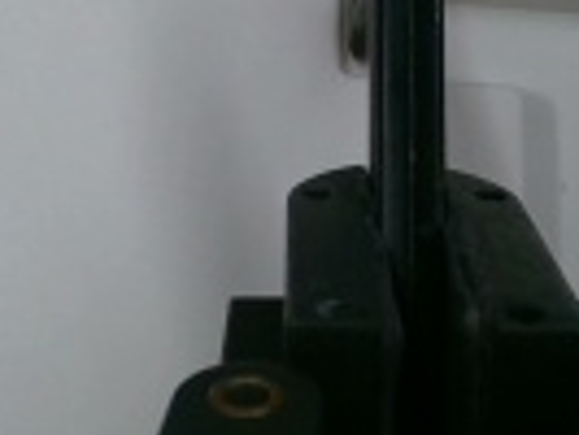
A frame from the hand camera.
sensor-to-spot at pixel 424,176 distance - 0.096 metres.
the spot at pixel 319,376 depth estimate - 0.078 metres.
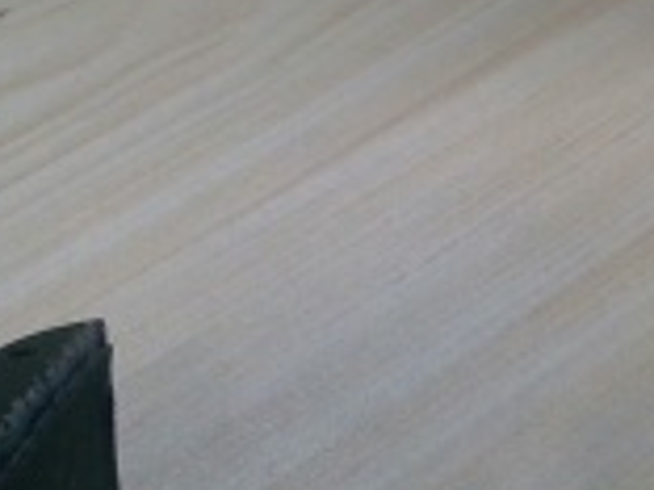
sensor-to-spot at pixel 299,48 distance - 0.188 metres.
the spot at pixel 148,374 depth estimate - 0.147 metres.
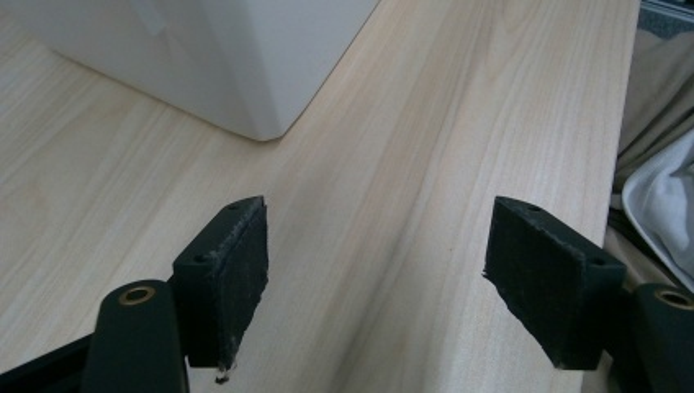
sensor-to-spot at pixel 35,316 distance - 0.147 metres.
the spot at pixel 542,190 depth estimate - 0.168 metres.
